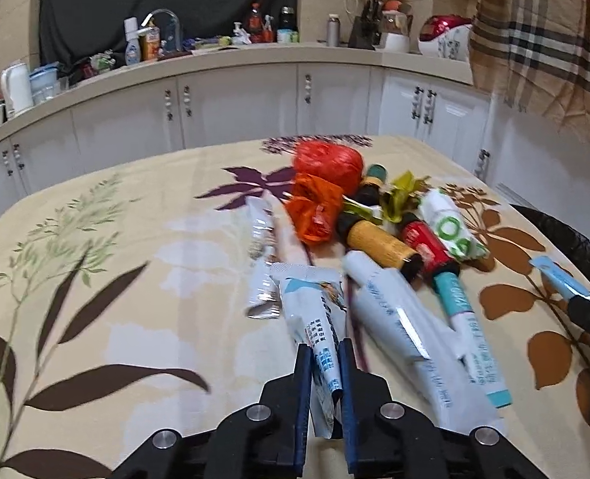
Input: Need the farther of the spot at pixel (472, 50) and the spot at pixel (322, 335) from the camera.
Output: spot at pixel (472, 50)
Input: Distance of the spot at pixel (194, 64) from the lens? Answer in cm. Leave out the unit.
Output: 92.6
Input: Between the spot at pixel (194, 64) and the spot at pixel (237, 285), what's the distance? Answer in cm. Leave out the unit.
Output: 103.6
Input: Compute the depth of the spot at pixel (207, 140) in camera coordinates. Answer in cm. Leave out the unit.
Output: 112.1
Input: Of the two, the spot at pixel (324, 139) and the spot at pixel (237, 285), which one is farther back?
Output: spot at pixel (324, 139)
